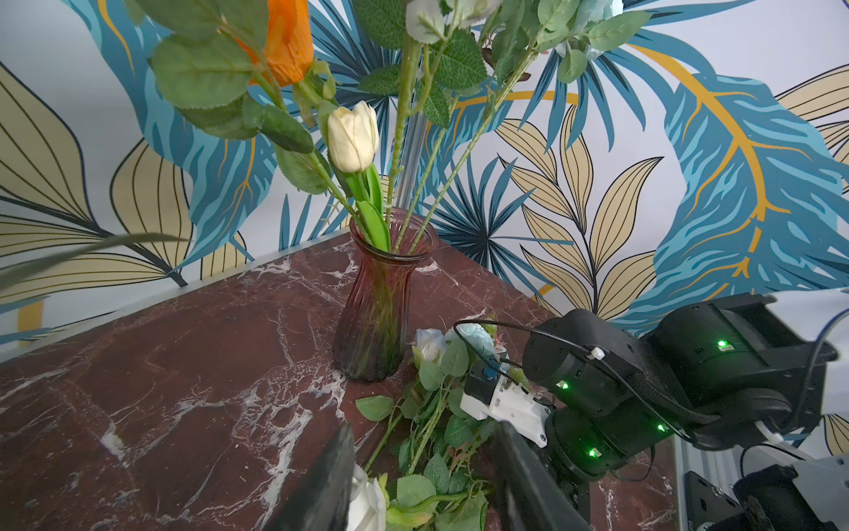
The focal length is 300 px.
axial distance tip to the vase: 231 mm
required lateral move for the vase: left
